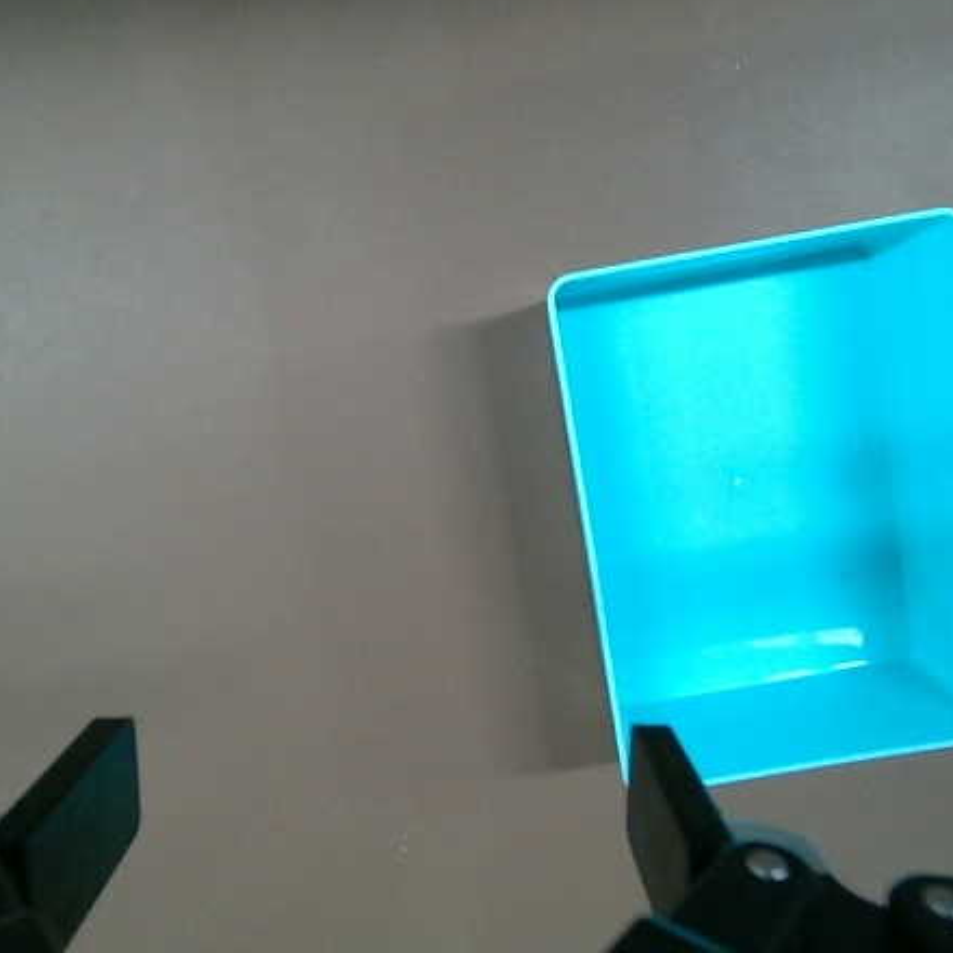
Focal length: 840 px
* **the empty bin at 754,252 forward distance from tips along the approach axis:** 0.34 m
* **Vertical gripper aim correction toward the empty bin at 754,252 (wrist cam):** Up
* **the empty bin at 754,252 lateral offset from jaws:** 0.20 m to the right
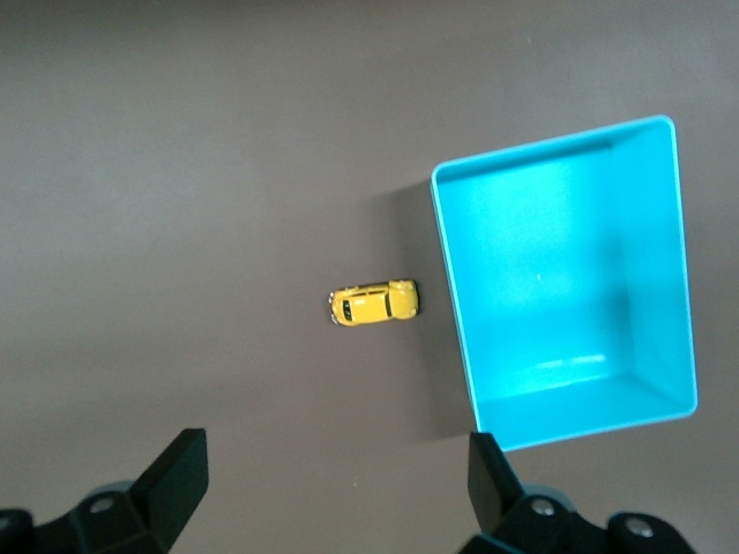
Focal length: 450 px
* **the yellow beetle car at 372,304 forward distance from tips along the approach axis:** 0.37 m
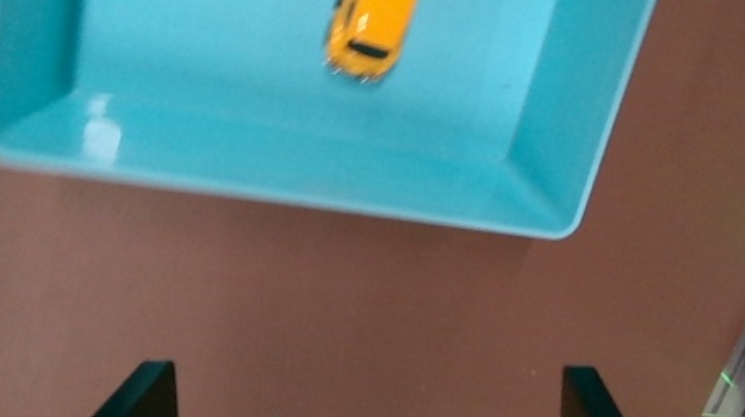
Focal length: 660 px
* **the bin at 621,56 forward distance from tips along the approach axis:** 0.23 m
